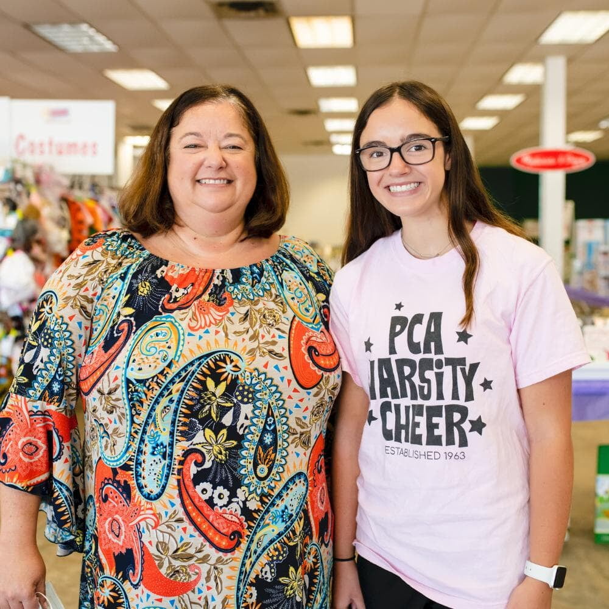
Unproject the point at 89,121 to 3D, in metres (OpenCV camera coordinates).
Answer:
(-1.18, -1.00, 3.41)

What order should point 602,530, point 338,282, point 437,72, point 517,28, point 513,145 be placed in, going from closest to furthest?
1. point 338,282
2. point 602,530
3. point 517,28
4. point 437,72
5. point 513,145

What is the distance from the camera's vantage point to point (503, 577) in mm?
1177

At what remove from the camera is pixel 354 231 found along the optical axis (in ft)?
4.91

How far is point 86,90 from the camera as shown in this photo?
7.95 m

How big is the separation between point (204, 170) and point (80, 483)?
0.72m

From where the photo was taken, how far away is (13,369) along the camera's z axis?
3520 millimetres

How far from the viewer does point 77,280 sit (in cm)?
127

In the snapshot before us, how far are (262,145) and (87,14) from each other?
467 centimetres

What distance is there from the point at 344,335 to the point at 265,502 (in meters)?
0.39

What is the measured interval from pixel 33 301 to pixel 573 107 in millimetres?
8268

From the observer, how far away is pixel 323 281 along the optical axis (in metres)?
1.49

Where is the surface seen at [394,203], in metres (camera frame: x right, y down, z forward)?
(0.18, -0.21, 1.27)

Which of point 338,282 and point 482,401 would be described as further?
point 338,282

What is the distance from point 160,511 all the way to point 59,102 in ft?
9.69

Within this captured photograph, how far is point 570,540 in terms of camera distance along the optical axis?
126 inches

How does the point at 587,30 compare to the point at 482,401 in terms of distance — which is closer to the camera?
the point at 482,401

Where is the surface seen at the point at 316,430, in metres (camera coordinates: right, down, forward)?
(0.03, 0.27, 1.34)

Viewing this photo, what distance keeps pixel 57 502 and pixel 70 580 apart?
6.06 ft

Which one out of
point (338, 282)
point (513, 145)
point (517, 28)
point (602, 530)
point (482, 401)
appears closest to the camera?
point (482, 401)

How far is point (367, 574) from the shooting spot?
1329 mm

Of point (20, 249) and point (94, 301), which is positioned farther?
point (20, 249)

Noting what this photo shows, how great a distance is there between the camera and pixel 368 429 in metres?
1.31
